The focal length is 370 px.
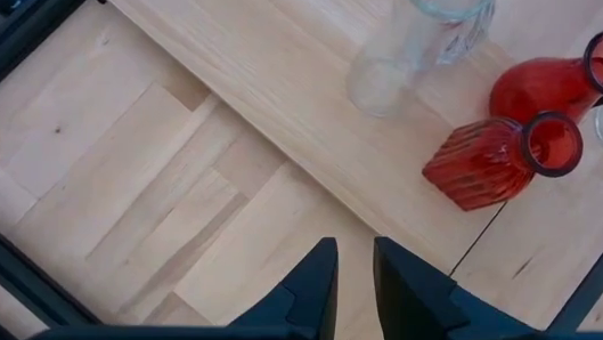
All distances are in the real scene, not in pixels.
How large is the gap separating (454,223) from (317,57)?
0.180 meters

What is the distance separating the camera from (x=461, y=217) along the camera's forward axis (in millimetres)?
301

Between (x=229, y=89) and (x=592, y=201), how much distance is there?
363 mm

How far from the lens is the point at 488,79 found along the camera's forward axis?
0.317 metres

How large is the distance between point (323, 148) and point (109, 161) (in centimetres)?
19.4

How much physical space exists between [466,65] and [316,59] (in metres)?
0.132

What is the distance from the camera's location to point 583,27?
37.2 cm

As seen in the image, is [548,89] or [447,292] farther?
[548,89]

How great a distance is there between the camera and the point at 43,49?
0.352m

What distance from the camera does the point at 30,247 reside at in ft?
1.085

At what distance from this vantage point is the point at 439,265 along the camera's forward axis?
29.5 centimetres

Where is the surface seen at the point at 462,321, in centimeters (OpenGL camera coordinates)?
(2.6, -2.5, -5.8)

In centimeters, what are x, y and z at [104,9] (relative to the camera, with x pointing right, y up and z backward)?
(-18.4, 14.9, -35.8)

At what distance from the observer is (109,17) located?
0.357 m

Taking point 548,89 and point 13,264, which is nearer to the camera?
point 548,89

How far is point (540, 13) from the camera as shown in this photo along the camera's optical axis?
373 mm
